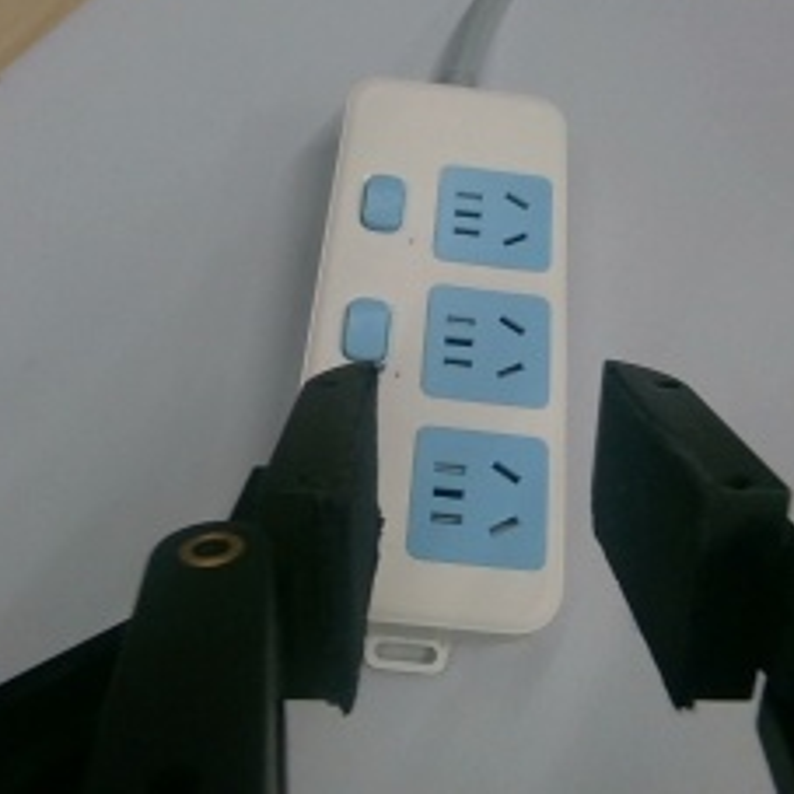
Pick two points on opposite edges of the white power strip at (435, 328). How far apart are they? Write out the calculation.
Physical span ≈ 17.3 cm
Edge pixels: (435, 85), (435, 669)
Span in pixels = 669 − 85 = 584 px
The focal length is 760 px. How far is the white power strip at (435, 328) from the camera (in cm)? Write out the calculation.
Distance from the camera = focal length × physical span / span in pixels = 760 × 17.3 / 584 = 22.5 cm
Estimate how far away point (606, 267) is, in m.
0.26
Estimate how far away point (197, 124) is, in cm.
26.2
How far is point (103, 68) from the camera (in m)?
0.27
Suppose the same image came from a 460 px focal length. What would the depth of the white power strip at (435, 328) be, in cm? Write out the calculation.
Distance from the camera = focal length × physical span / span in pixels = 460 × 17.3 / 584 = 13.6 cm
